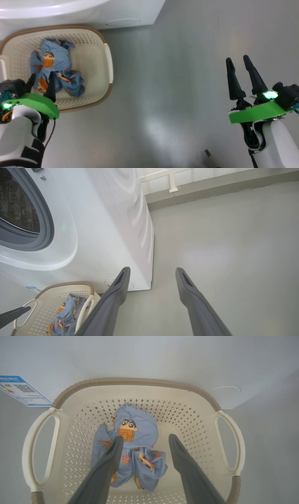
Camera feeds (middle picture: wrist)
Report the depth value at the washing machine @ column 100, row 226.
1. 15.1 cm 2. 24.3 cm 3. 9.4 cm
2
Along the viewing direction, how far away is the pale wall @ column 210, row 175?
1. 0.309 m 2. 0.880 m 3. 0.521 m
2
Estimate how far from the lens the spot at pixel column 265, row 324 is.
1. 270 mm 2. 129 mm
1
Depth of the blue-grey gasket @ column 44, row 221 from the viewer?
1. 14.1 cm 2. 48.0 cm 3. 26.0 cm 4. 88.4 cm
3
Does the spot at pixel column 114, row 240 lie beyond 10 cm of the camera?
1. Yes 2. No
1
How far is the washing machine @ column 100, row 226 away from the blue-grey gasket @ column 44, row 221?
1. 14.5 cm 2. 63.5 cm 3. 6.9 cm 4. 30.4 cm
1
